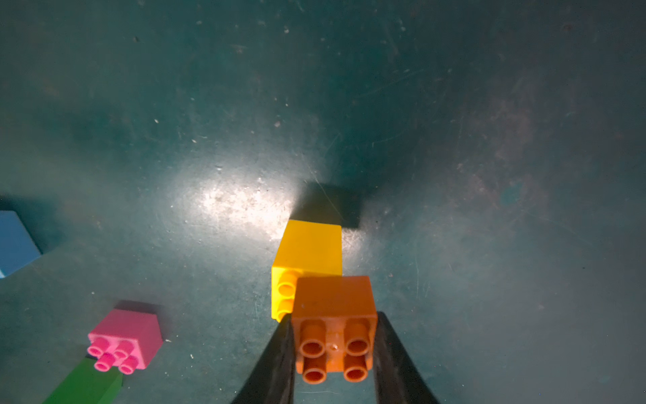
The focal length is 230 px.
To grasp the orange square brick @ (335, 310), the gripper must open about 3.0 centimeters.
The distance between the lens and the yellow brick @ (308, 256) is 10.7 centimeters.
Of the pink brick @ (126, 341) and the orange square brick @ (335, 310), the more distant from the viewpoint is the pink brick.
The distance of the yellow brick @ (308, 256) from the pink brick @ (126, 341) is about 15.0 centimeters.
